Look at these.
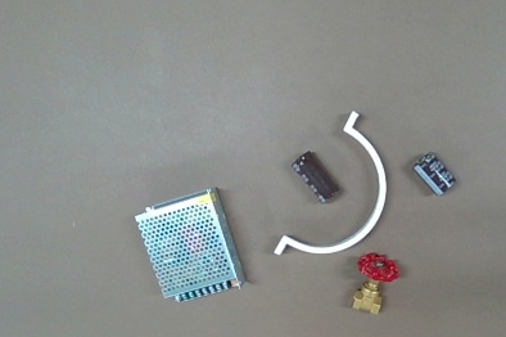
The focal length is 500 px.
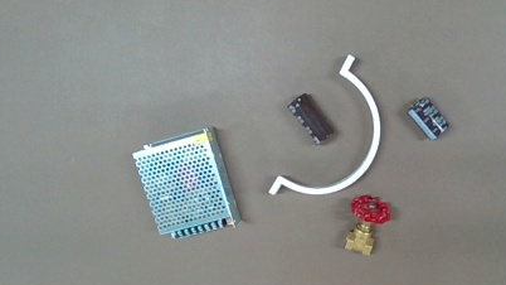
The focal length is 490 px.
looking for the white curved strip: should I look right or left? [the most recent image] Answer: Right.
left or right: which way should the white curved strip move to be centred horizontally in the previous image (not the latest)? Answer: Left.
